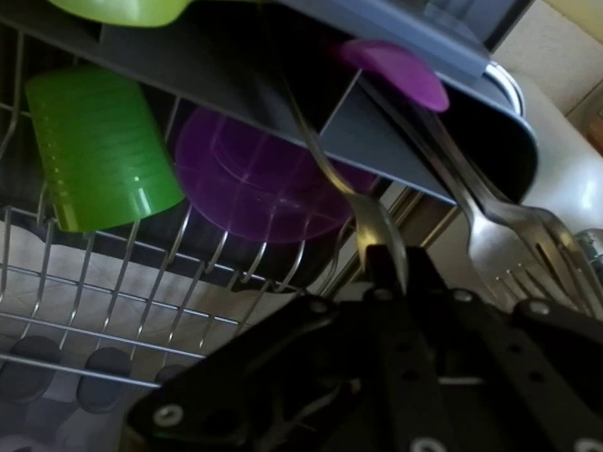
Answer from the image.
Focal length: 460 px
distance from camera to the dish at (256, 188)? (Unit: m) ~0.345 m
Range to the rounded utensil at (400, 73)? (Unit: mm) ~144 mm
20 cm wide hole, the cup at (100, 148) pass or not Yes
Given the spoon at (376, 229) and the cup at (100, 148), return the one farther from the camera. The cup
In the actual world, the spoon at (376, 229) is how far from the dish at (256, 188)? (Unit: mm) ~191 mm
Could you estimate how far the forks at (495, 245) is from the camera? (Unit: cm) ~22.6 cm
